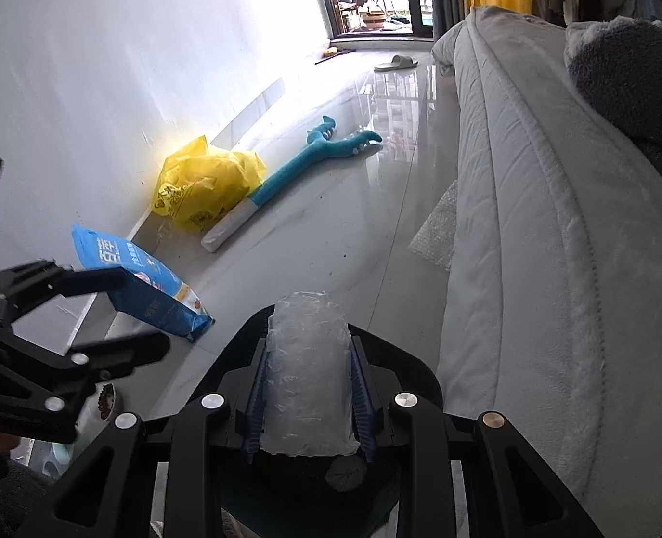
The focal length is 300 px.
Taking depth into account, the spot at (478, 283) and the spot at (253, 26) are 138.5 cm apart.
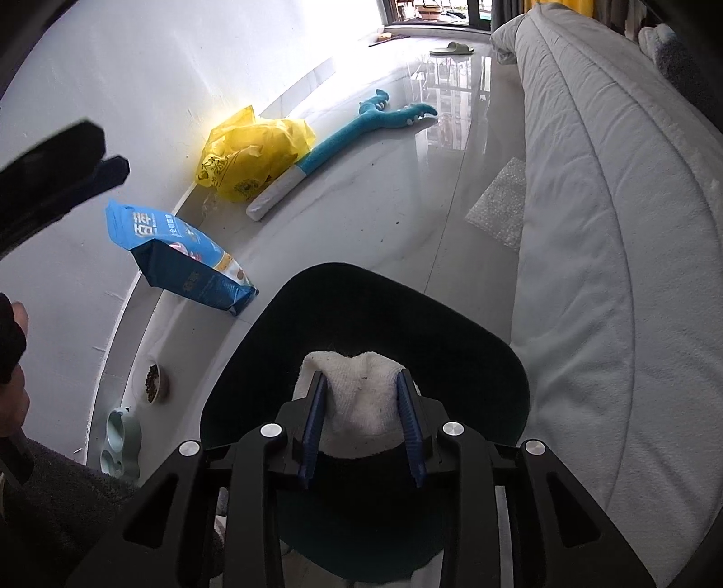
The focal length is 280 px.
Taking depth into account, the spot at (238, 256) and the spot at (265, 82) are 68.6 cm apart.
